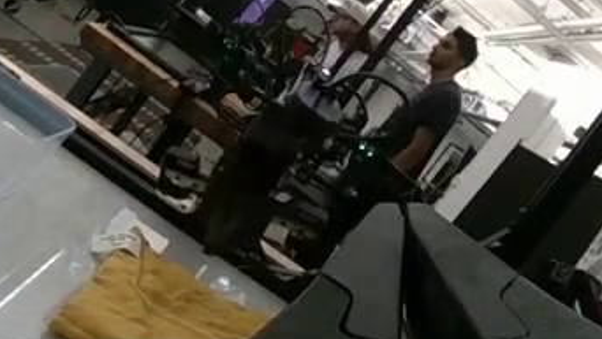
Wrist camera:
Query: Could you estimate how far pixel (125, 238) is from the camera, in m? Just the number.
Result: 0.602
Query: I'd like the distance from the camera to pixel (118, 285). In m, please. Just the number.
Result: 0.520
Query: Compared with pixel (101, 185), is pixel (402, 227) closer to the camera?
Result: yes
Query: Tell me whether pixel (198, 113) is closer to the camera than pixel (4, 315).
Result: no
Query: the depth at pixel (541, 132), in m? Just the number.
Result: 4.112
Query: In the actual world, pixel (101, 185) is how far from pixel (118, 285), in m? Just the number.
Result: 0.230
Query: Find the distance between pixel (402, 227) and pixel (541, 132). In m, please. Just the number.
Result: 4.407
